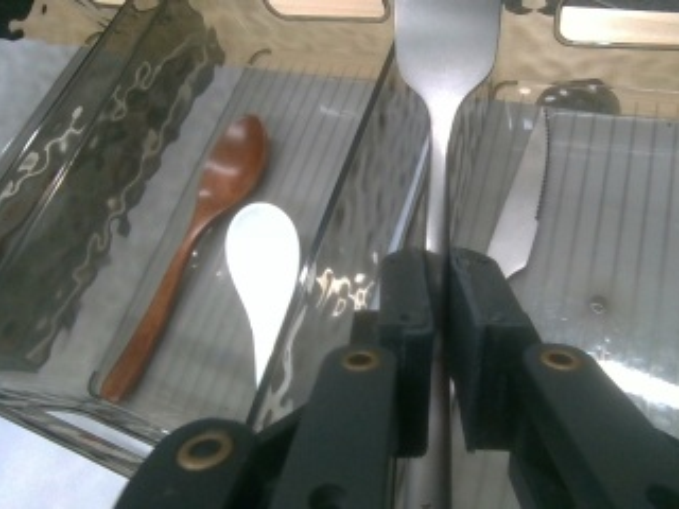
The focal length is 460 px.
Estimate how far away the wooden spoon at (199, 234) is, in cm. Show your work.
Physical span ≈ 17.9 cm
Endpoints: (117, 400), (258, 119)
Span in pixels = sqrt((258 - 117)^2 + (400 - 119)^2) = 314 px
Depth = focal length * physical span / span in pixels = 460 * 17.9 / 314 = 26.2 cm
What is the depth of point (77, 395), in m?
0.259
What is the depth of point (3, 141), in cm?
35.9
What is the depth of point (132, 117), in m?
0.282
